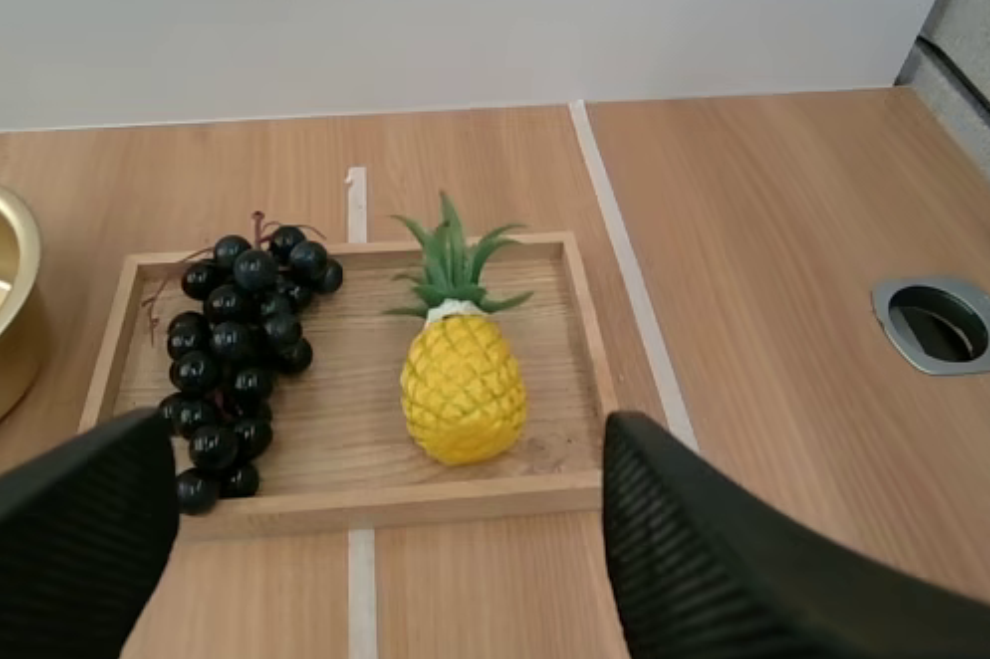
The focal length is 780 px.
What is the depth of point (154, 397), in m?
0.393
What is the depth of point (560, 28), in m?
0.533
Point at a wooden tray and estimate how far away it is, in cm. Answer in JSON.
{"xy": [343, 466], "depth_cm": 37.1}
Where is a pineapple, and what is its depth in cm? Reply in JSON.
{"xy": [463, 397], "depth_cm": 33.5}
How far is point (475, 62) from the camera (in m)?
0.547
